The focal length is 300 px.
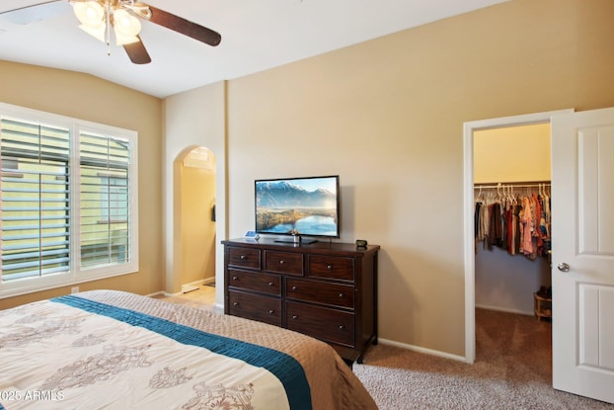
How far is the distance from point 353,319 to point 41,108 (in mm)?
4036

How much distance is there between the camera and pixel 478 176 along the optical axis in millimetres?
3986

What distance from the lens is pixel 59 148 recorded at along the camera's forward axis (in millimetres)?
3511

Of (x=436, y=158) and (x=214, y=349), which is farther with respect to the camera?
(x=436, y=158)

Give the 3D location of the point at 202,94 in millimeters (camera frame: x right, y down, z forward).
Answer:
(-1461, -1556, 4220)

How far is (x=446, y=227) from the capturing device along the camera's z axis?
2.67 metres

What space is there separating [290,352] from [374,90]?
8.49 ft

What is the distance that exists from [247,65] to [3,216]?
299cm

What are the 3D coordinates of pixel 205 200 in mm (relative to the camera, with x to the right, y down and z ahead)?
(-1797, -90, 5349)

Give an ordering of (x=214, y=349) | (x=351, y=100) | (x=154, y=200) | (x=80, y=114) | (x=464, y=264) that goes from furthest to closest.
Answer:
(x=154, y=200) > (x=80, y=114) > (x=351, y=100) > (x=464, y=264) > (x=214, y=349)

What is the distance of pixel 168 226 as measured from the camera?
15.1ft

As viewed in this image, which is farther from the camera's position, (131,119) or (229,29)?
(131,119)

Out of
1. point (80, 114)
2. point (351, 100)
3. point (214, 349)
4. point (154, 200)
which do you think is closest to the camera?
point (214, 349)

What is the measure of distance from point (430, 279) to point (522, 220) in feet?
5.54

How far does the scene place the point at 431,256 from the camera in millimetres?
2740

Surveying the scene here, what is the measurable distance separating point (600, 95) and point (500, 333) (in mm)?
2347

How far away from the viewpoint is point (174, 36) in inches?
115

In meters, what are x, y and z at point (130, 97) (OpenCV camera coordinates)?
(-2.50, -1.53, 4.28)

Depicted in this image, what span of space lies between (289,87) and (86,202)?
2888 millimetres

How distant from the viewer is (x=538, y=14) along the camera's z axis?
7.74ft

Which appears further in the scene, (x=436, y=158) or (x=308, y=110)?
(x=308, y=110)

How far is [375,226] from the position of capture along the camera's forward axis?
3008mm

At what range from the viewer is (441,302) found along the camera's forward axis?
271cm
